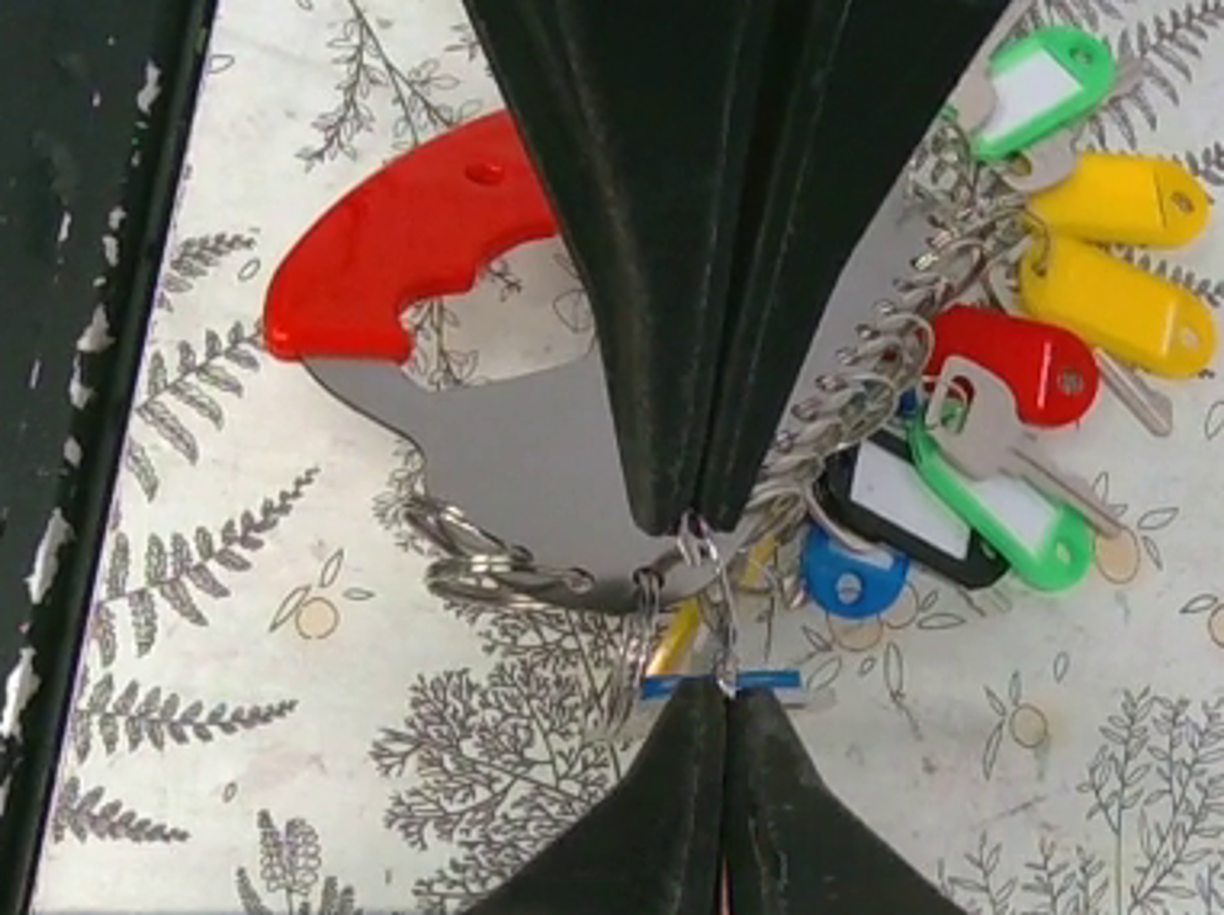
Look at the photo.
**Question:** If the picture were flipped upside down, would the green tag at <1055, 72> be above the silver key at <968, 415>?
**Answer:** no

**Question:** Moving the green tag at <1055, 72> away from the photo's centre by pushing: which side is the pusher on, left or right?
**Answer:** left

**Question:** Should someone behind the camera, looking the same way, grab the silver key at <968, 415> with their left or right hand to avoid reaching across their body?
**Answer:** right

